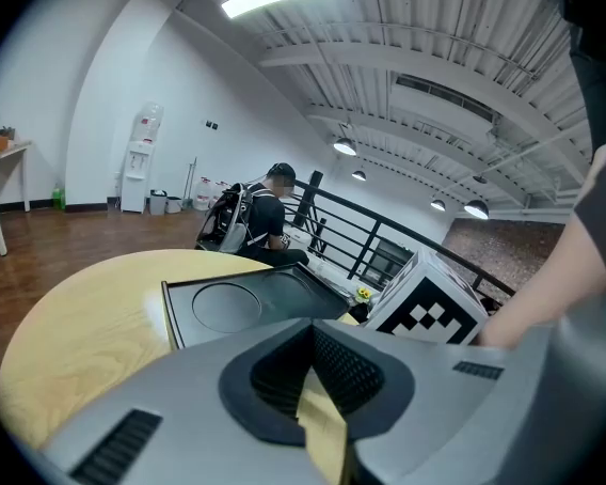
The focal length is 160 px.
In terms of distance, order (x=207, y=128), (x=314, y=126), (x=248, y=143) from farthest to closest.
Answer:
1. (x=314, y=126)
2. (x=248, y=143)
3. (x=207, y=128)

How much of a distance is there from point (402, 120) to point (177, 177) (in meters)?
5.648

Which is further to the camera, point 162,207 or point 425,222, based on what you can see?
point 425,222

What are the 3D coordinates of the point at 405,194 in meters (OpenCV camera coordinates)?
(5.061, -2.318, 6.896)

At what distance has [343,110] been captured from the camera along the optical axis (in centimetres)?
406.5

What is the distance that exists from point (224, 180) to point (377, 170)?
7.038m

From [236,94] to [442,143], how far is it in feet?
17.553

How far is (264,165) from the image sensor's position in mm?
4410

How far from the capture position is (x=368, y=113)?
374.9cm

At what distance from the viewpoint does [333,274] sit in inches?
102.06

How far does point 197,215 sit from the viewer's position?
295.1 centimetres

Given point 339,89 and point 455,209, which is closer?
point 339,89

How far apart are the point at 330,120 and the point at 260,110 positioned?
224.4 cm

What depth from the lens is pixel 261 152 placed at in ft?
13.534

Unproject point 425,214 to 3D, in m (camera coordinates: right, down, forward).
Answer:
(6.005, -1.353, 6.685)

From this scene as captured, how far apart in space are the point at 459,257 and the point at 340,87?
4.615 meters

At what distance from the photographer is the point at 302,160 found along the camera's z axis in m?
5.754

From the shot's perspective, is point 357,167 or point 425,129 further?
point 357,167

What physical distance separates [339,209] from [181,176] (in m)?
6.661

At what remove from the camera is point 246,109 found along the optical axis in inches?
120.49

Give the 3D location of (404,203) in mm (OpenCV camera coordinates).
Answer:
(4993, -1890, 6951)

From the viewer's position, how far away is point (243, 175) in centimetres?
404.2

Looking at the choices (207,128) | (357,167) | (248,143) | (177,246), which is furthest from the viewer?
(357,167)
